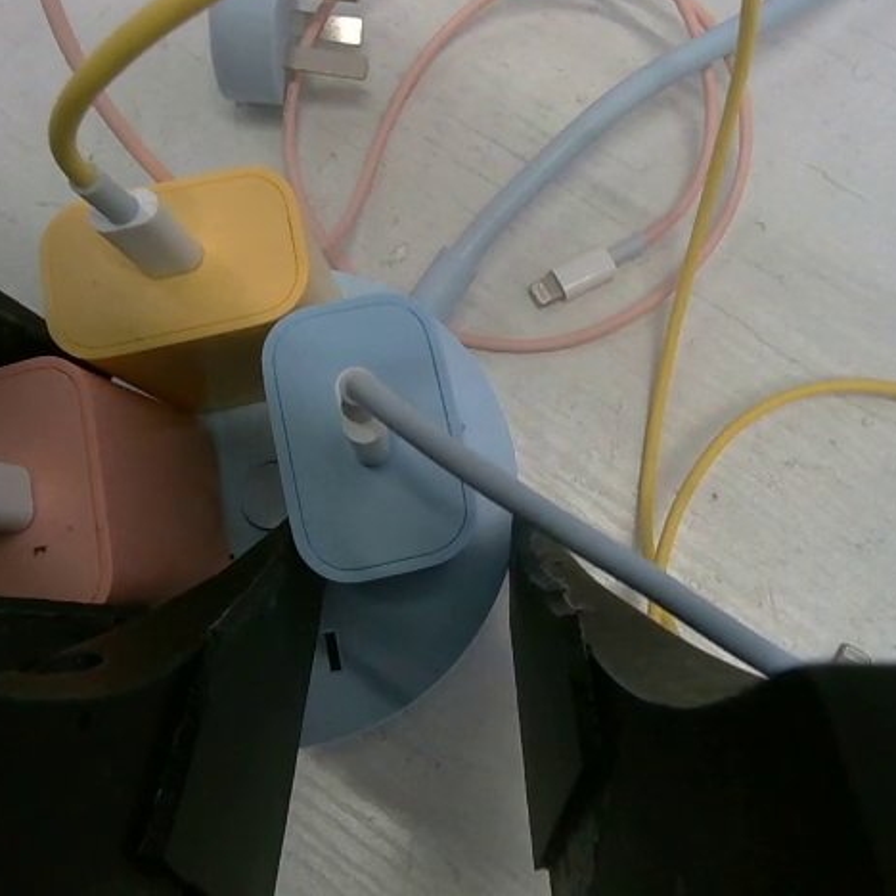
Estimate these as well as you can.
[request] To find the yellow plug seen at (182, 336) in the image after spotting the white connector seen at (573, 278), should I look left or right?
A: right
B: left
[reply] B
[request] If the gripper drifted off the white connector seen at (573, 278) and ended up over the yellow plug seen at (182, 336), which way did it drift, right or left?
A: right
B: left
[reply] B
